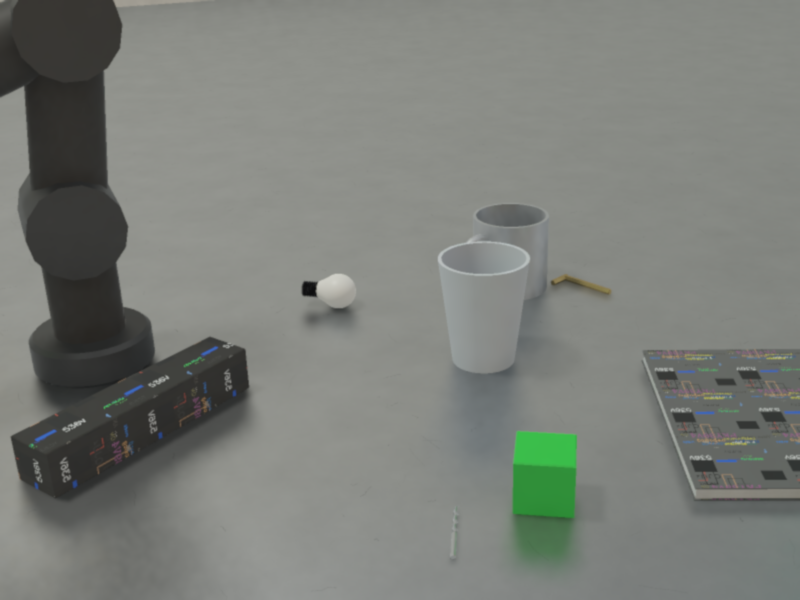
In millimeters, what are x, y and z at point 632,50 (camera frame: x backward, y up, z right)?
(-2283, 550, 513)

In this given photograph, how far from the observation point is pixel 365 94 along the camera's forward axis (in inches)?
77.51

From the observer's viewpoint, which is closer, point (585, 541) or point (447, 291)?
point (585, 541)

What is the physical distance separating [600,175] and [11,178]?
861mm

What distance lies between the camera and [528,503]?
2.396ft

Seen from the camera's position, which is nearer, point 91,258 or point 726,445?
point 726,445

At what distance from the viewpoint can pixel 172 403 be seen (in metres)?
0.847

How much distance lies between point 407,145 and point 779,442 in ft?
3.125

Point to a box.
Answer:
(128, 416)

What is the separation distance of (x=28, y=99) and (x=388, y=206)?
58.6cm

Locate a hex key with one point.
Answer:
(580, 283)

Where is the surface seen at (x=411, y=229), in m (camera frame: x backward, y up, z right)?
(-1.281, 0.087, 0.014)

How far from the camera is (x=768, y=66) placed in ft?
6.849

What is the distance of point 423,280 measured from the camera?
1132 millimetres

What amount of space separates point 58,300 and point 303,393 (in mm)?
233

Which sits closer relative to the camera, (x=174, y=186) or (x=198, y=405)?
(x=198, y=405)

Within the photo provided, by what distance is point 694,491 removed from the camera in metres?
0.749

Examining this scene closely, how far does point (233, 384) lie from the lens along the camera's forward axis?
90.1 cm

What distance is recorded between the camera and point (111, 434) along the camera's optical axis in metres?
0.801
